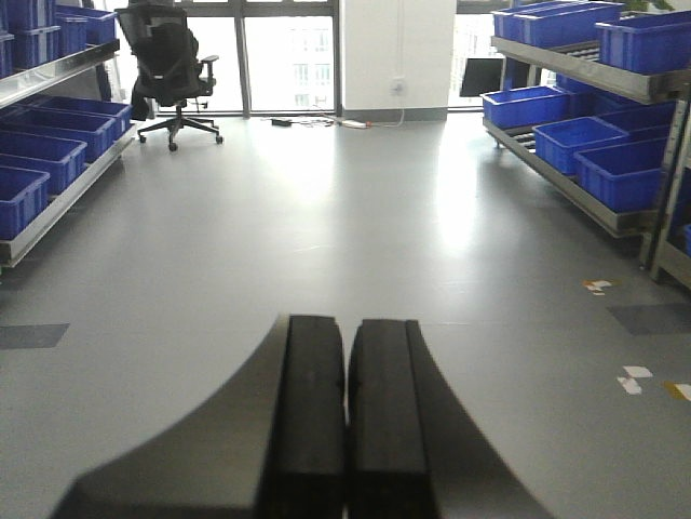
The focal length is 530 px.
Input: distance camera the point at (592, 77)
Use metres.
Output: 2.192 metres
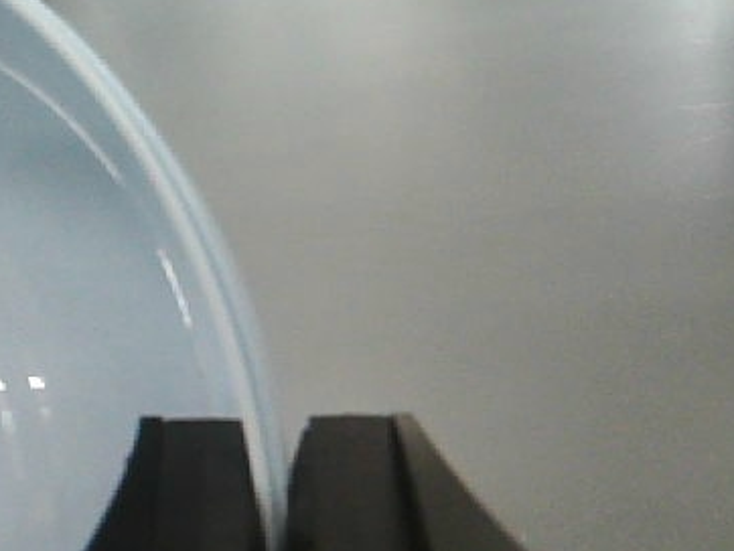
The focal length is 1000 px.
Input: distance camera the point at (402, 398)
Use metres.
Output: 1.538 metres
